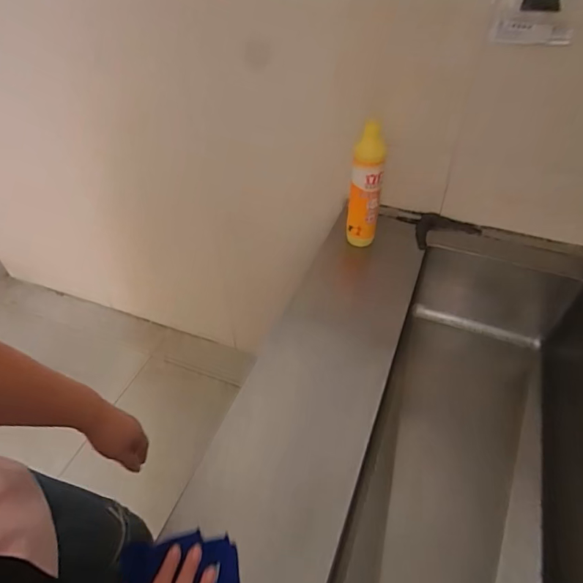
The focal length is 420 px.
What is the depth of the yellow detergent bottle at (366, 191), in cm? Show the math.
Opposite edges: (374, 120), (357, 247)
Real size: about 24.2 cm
Apparent size = sqrt((374 - 357)^2 + (247 - 120)^2) = 128 px
Depth = focal length * real size / apparent size = 420 * 24.2 / 128 = 79.4 cm
